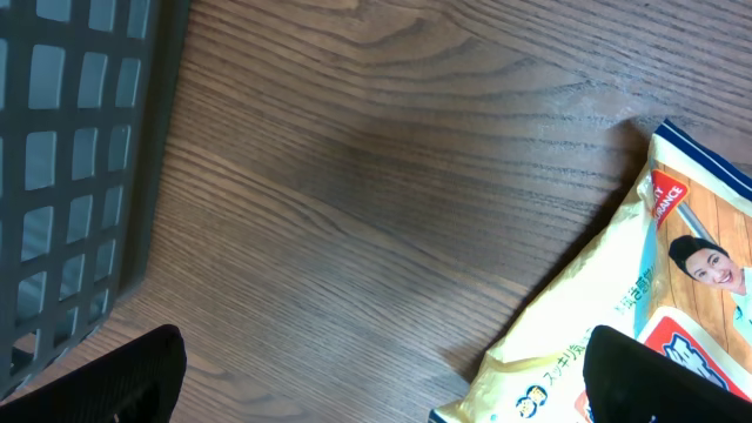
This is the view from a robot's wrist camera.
After a 5cm push forward along its pointing axis, is the end effector still shy of the snack bag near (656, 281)?

yes

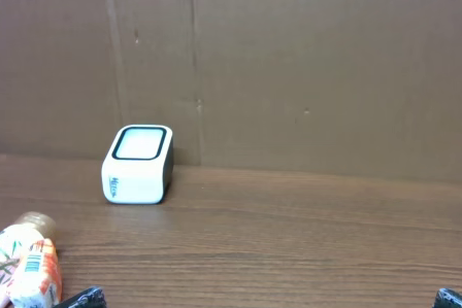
After a 30cm push forward along its pointing axis, is the end effector still shy of the snack bag near (35, 284)?

no

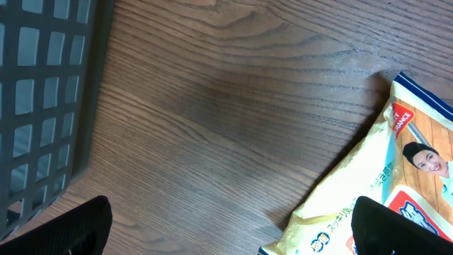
After a 15cm push forward along its pointing axis, is the end effector still shy of the snack bag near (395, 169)?

no

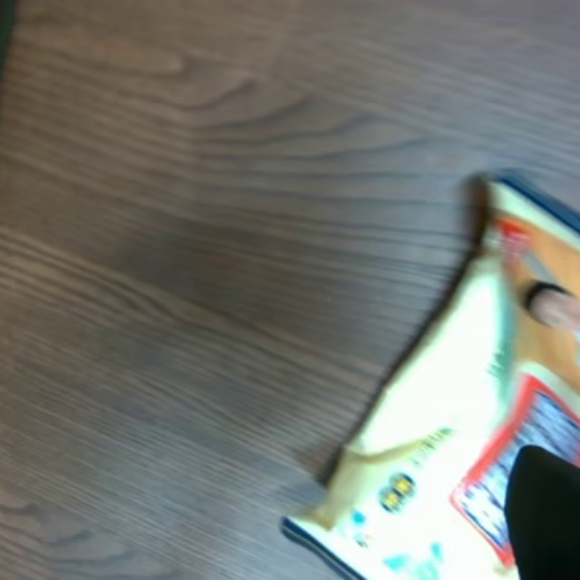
After a 8cm push forward along its pointing axis, is the end effector still shy of the snack bag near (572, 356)?

yes

